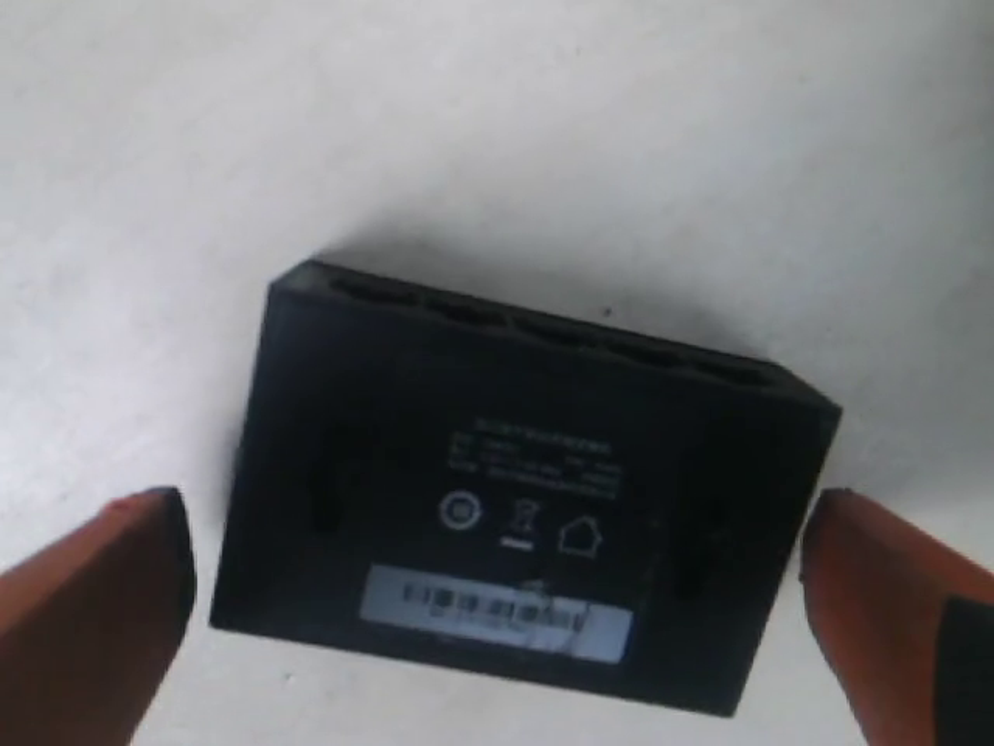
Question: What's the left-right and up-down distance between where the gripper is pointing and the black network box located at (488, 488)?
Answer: 2 mm left, then 14 mm up

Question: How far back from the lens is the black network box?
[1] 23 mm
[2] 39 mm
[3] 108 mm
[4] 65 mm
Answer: [3] 108 mm

